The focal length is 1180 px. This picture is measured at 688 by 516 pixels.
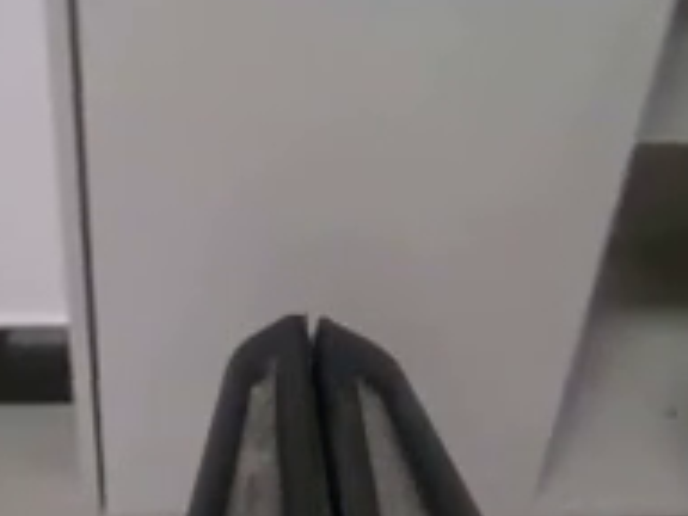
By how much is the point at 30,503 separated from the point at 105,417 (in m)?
0.225

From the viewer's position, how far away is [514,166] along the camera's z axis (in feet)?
1.514

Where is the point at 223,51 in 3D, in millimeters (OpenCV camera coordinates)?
(-43, -70, 415)

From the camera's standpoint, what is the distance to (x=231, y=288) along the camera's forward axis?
0.470 metres

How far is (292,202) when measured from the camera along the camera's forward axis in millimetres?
453

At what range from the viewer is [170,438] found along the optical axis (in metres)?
0.508

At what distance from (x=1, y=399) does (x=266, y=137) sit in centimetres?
38.7

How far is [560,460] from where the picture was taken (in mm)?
600

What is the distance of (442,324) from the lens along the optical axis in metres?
0.498

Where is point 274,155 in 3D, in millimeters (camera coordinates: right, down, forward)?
(-28, -37, 442)

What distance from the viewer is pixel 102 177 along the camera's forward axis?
0.433m

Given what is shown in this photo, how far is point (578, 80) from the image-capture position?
1.463ft

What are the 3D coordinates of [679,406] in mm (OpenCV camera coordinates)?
(175, 81, 642)

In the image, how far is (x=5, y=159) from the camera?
66.8 cm
